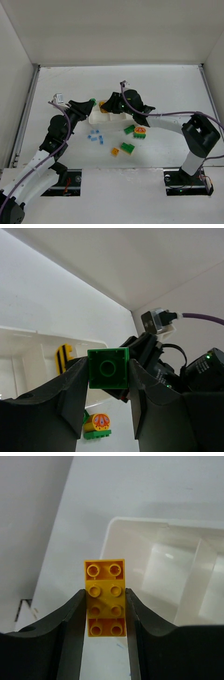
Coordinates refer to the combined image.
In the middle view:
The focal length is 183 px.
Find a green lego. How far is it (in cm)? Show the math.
Location: (108, 367)
Edge pixels: (108, 349), (109, 388)
Apparent size = √((109 - 108)² + (388 - 349)²) = 39 px
True size ≈ 3.1 cm
Distance from the camera = focal length × true size / apparent size = 183 × 3.1 / 39 = 14.5 cm
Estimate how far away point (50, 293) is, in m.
0.509
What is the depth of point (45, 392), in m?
0.079
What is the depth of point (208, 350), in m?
0.781
